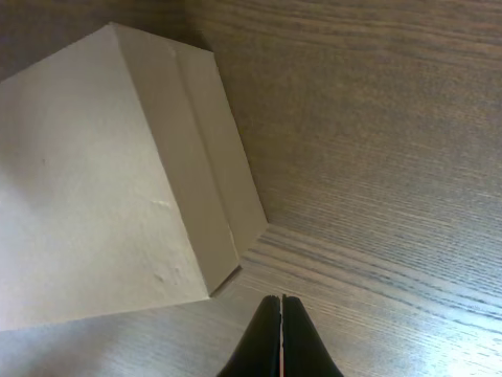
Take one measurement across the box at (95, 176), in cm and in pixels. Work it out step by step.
Actual size ≈ 14.0 cm
Edges: (75, 43), (116, 313)
Size in pixels = √((116 - 75)² + (313 - 43)²) = 273 px
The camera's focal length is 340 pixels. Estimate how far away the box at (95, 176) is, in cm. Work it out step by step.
Distance = focal length × actual size / size in pixels = 340 × 14.0 / 273 = 17.4 cm
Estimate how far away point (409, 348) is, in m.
0.253
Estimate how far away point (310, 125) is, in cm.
23.6
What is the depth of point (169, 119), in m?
0.172
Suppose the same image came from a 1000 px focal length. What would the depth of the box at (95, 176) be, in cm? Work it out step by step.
Distance = focal length × actual size / size in pixels = 1000 × 14.0 / 273 = 51.3 cm
